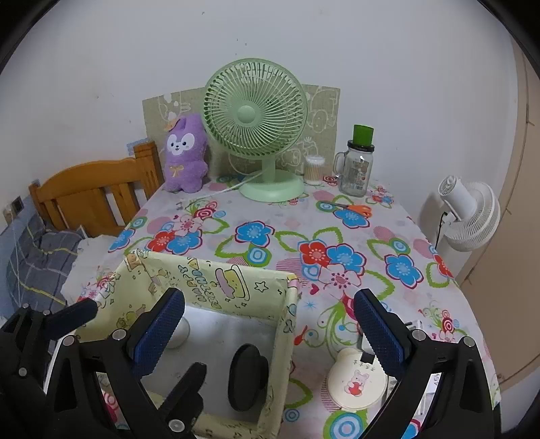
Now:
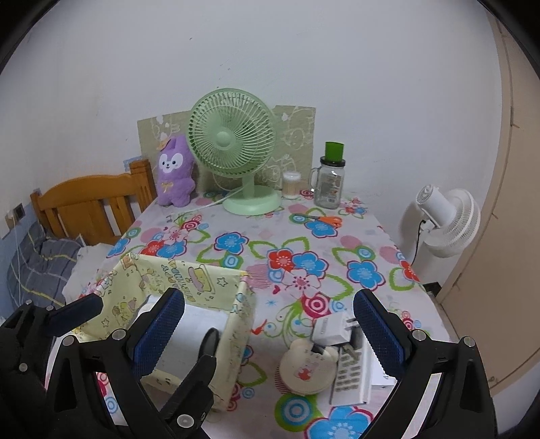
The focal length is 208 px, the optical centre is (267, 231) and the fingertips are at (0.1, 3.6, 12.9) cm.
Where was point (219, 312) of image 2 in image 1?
[251, 320]
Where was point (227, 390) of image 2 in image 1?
[278, 417]
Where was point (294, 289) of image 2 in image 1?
[334, 288]
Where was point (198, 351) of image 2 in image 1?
[229, 368]
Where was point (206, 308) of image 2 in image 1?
[234, 316]
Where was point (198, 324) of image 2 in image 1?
[226, 335]
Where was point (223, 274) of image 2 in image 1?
[262, 277]
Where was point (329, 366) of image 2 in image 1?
[380, 377]
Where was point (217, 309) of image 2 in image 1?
[248, 317]
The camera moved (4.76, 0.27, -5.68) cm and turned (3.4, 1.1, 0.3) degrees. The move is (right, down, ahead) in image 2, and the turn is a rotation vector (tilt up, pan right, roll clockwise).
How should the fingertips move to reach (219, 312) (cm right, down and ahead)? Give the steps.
Same point in image 1: (251, 320)
Lens distortion: too large to triangulate
Depth ≈ 28.9 cm
Right of the camera ≈ -7.2 cm
Down from the camera ≈ 12.2 cm
From the fingertips = (right, down, depth) − fingertips = (-7.2, 12.2, 28.9) − (0.1, 3.6, 12.9) = (-7.3, 8.6, 16.0) cm
Between the fingers? no
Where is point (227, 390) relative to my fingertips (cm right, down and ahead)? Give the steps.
Same point in image 1: (278, 417)
Lens distortion: too large to triangulate
Depth ≈ 16.6 cm
Right of the camera ≈ -4.2 cm
Down from the camera ≈ 16.5 cm
From the fingertips = (right, down, depth) − fingertips = (-4.2, 16.5, 16.6) − (0.1, 3.6, 12.9) = (-4.3, 12.9, 3.7) cm
Between the fingers? no
